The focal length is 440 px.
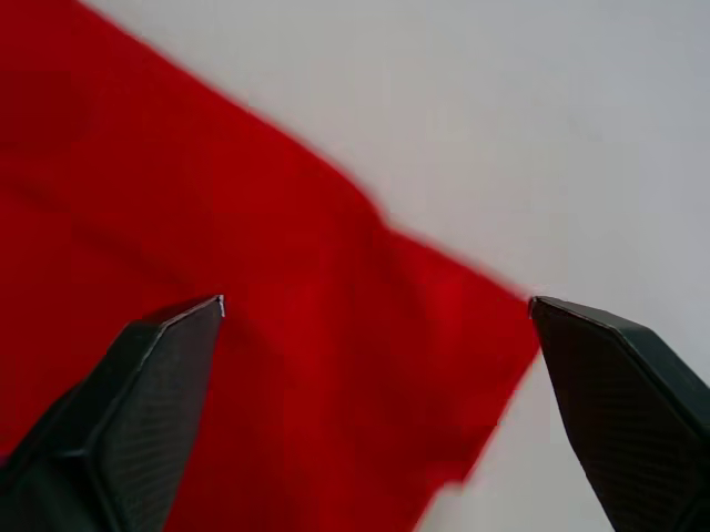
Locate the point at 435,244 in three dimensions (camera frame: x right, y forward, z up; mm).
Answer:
(31, 169, 7)

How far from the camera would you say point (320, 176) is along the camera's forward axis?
0.573ft

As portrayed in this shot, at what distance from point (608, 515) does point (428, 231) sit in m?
0.114

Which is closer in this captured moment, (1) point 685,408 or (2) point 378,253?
(1) point 685,408

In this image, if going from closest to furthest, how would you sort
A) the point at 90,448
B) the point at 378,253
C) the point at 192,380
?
the point at 90,448, the point at 192,380, the point at 378,253

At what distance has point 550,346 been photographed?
9.3 cm

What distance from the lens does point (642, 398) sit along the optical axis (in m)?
0.064

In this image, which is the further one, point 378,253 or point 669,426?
point 378,253

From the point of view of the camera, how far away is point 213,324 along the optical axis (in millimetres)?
96

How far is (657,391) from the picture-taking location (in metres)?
0.061

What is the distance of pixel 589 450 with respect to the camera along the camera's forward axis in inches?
3.05

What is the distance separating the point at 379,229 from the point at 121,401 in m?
0.120

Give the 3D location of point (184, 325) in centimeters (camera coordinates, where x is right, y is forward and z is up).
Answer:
(-3.1, 7.9, -1.1)

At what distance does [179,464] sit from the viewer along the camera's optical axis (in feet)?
0.247

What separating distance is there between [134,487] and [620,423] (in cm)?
7.4

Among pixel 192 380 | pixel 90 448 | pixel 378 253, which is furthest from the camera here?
pixel 378 253

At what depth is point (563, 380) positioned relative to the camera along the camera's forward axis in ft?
0.286

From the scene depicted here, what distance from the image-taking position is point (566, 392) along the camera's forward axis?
0.086 meters

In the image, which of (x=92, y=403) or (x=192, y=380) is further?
(x=192, y=380)

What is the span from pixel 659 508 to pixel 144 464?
7.5 cm

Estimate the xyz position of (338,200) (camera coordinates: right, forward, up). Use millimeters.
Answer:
(-6, 170, 25)

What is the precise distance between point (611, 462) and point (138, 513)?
0.244 ft
